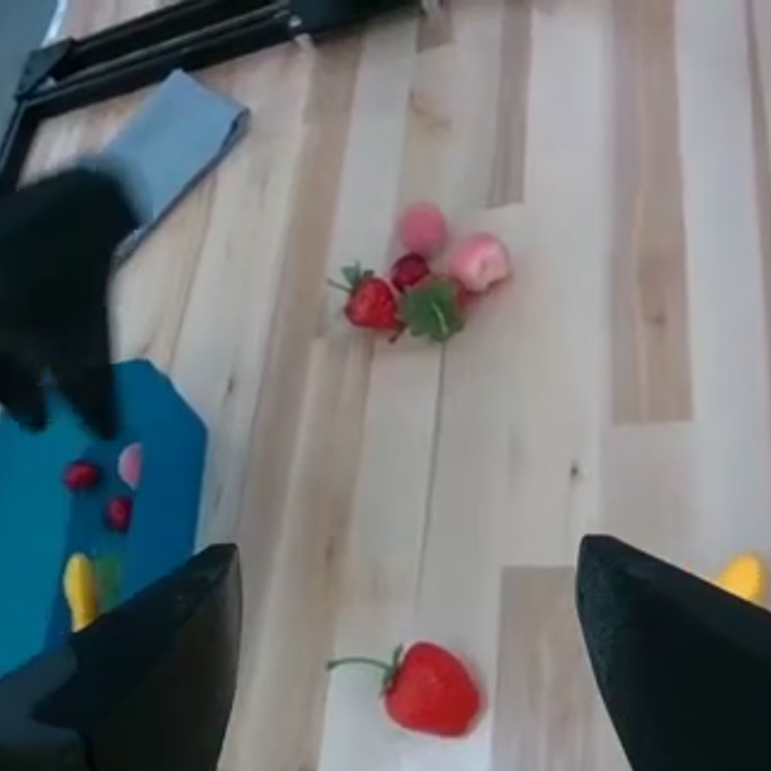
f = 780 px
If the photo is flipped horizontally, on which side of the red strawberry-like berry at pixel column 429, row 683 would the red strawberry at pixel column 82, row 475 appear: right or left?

right

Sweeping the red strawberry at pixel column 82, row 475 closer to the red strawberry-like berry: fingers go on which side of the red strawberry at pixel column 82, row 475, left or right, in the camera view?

left

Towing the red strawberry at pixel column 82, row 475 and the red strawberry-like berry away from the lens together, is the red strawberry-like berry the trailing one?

yes

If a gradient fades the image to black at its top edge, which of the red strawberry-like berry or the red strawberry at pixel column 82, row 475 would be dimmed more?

the red strawberry

